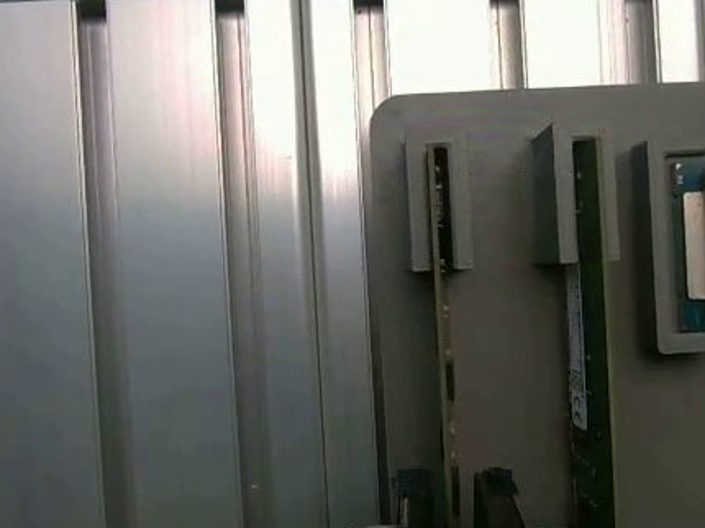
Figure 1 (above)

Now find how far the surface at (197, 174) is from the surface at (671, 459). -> 0.159 m.
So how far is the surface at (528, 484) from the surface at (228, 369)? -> 0.091 m.
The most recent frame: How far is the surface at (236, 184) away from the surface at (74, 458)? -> 0.092 m.
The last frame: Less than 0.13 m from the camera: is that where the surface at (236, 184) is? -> No.
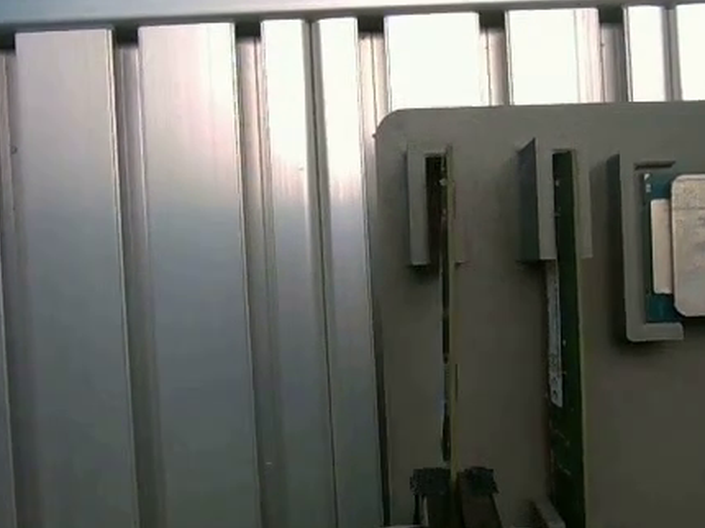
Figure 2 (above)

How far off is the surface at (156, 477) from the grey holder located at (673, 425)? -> 0.168 m.
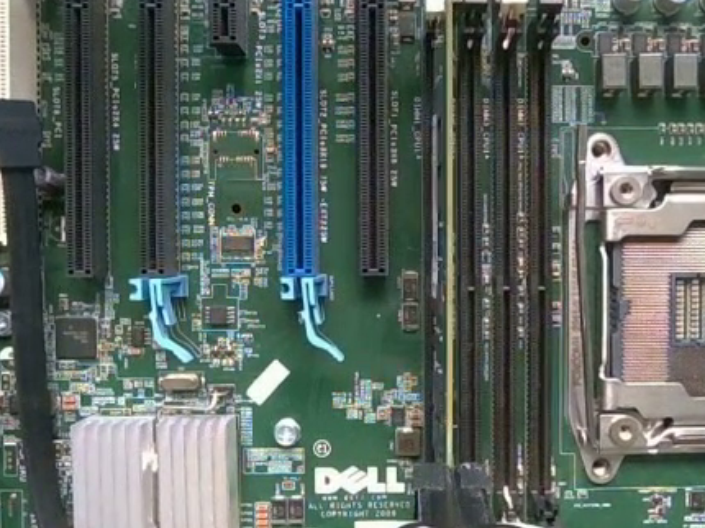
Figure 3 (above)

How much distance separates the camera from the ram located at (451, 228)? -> 0.183 m.
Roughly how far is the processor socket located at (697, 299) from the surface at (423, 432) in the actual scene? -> 0.091 m.
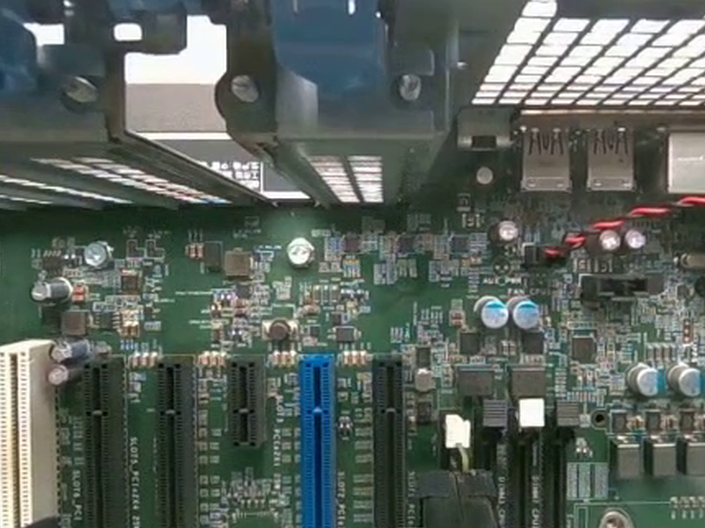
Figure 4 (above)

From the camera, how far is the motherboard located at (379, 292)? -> 0.192 m.
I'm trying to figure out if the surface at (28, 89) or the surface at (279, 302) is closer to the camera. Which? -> The surface at (28, 89).
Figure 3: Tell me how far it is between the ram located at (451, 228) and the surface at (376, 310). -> 0.033 m.
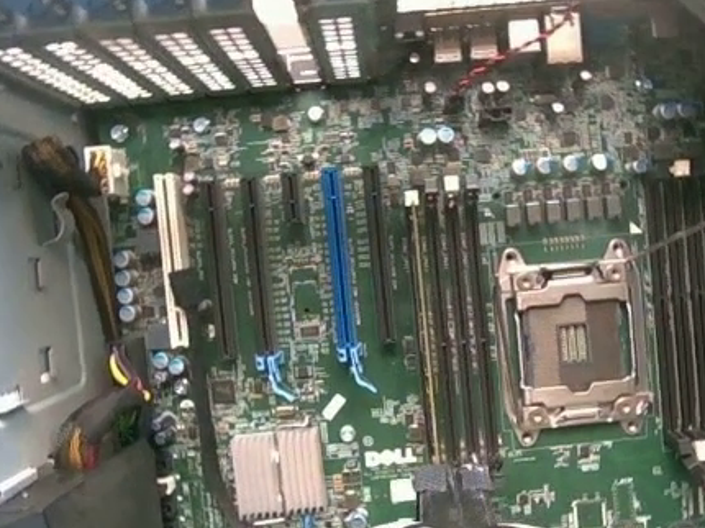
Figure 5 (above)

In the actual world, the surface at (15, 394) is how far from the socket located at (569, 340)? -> 0.254 m.
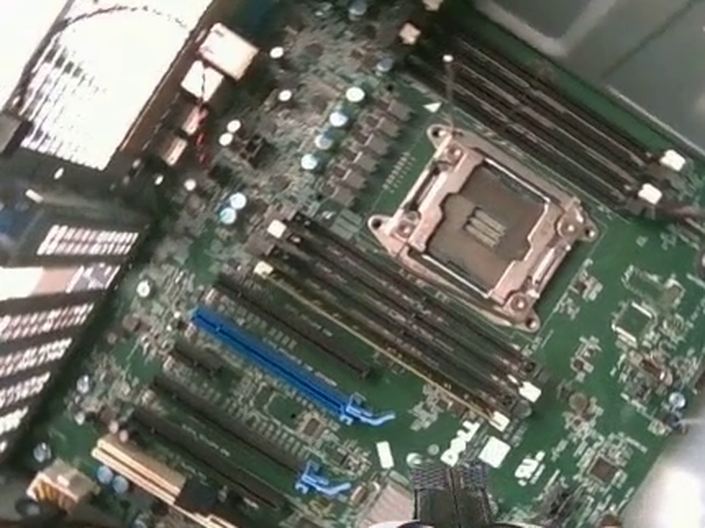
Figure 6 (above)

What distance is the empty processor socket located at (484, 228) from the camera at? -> 0.332 m.
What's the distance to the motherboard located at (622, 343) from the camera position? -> 0.329 m.
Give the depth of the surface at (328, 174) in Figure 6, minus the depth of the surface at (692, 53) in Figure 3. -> 0.153 m.
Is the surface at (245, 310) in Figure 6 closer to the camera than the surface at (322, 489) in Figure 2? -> No.
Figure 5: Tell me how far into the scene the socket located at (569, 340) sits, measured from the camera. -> 0.329 m.
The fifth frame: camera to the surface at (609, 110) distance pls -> 0.328 m.
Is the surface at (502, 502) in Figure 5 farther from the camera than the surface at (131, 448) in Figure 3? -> Yes.
